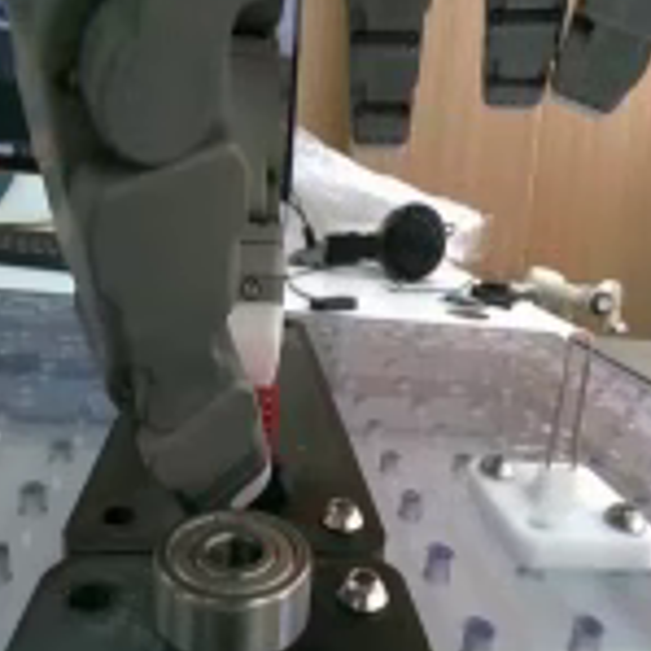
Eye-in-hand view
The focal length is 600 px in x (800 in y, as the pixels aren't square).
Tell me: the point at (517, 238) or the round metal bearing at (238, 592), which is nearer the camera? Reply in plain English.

I'd say the round metal bearing at (238, 592).

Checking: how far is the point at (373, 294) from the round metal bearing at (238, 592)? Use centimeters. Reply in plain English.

I'd say 77 cm.

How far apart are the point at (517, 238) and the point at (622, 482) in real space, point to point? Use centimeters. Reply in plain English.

That's roughly 265 cm.

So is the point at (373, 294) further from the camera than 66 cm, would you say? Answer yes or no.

yes

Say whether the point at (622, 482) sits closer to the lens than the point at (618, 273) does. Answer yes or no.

yes

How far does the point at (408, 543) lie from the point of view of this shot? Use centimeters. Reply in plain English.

It's roughly 15 cm from the lens.

